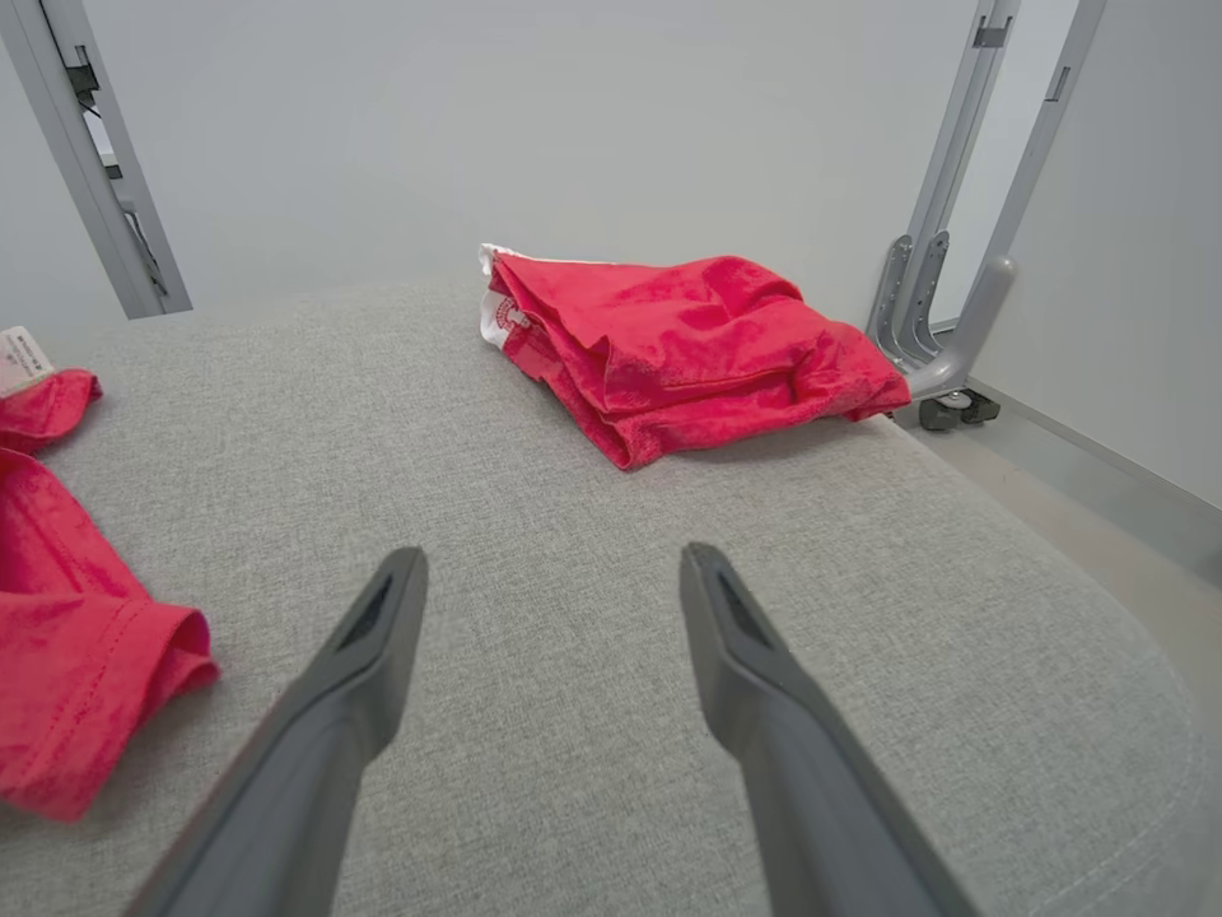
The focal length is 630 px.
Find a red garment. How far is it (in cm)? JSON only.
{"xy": [689, 358], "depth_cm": 26.9}
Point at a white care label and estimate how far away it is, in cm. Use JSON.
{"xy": [21, 361], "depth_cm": 29.6}
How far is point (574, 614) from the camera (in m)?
0.212
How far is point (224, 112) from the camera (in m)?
0.525
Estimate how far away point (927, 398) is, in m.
1.028
